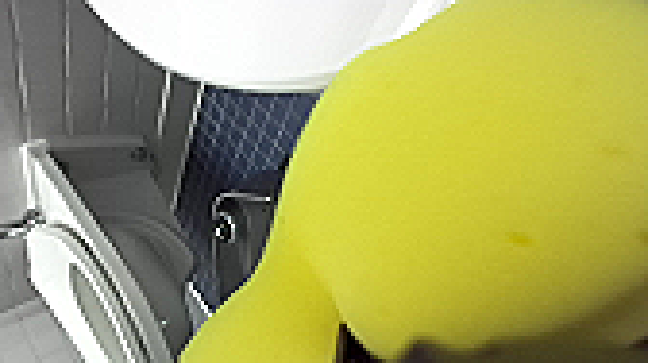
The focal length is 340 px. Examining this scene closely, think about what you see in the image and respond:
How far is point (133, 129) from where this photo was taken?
0.943 m

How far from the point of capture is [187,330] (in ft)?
2.254

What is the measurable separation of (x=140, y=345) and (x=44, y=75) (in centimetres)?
59.4

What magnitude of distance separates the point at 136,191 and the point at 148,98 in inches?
10.45

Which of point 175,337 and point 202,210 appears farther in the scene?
point 202,210

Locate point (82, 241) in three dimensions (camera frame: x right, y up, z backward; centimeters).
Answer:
(-47.5, -11.6, -68.5)

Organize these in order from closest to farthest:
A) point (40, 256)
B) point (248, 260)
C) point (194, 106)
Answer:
1. point (248, 260)
2. point (40, 256)
3. point (194, 106)

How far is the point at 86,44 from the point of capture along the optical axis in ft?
2.377

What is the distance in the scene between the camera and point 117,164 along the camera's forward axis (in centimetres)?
94.4

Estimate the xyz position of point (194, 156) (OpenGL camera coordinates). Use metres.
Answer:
(-0.395, 0.093, -1.107)

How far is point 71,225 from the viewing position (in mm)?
705

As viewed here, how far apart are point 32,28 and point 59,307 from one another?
64.0 centimetres

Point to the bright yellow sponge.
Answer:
(472, 183)

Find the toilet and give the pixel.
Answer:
(252, 40)

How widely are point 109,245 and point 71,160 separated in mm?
316

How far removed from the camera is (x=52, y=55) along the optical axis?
27.41 inches

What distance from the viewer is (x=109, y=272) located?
646 millimetres

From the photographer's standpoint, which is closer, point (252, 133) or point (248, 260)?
point (248, 260)

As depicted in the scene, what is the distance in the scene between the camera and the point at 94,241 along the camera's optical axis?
663mm
